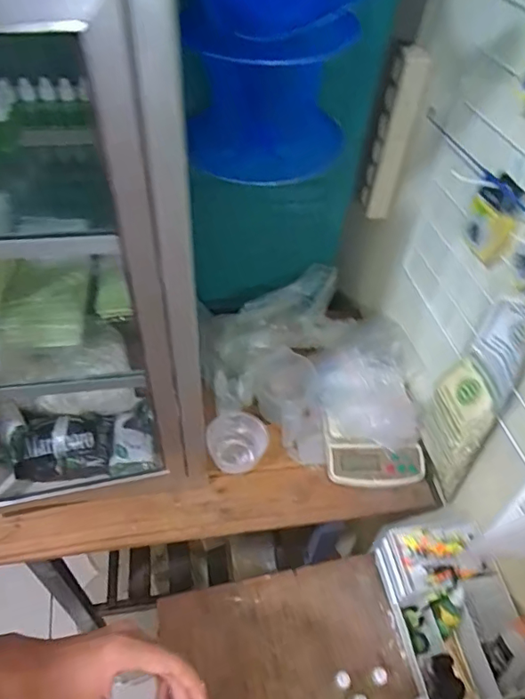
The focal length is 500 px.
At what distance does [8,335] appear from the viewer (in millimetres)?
642

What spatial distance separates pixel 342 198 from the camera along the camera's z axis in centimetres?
85.2

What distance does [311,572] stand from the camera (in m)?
0.806

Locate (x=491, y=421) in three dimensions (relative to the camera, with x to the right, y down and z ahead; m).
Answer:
(0.302, 0.096, 0.661)

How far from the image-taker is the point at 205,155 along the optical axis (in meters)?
0.680

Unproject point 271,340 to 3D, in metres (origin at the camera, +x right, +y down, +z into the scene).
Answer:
(0.017, -0.017, 0.897)

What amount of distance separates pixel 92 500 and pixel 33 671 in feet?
1.303

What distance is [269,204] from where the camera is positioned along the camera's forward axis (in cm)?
82.6

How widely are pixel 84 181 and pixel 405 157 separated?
491mm

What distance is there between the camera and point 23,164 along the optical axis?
641mm

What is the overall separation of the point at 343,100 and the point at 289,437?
502 millimetres

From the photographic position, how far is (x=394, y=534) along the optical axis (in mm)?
763

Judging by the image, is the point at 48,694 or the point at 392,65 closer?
the point at 48,694

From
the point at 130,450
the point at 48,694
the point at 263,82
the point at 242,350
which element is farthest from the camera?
the point at 242,350

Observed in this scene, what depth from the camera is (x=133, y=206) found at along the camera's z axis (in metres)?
0.497

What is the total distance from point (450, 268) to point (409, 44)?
0.319 metres

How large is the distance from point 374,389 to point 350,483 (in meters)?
0.160

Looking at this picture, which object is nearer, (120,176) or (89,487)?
(120,176)

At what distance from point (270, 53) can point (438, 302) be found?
1.448 ft

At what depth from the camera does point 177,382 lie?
0.617 metres

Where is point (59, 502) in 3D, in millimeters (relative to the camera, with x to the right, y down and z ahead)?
(-313, 235, 772)

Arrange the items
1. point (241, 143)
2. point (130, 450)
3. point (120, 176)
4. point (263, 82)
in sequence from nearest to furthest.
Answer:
1. point (120, 176)
2. point (263, 82)
3. point (241, 143)
4. point (130, 450)
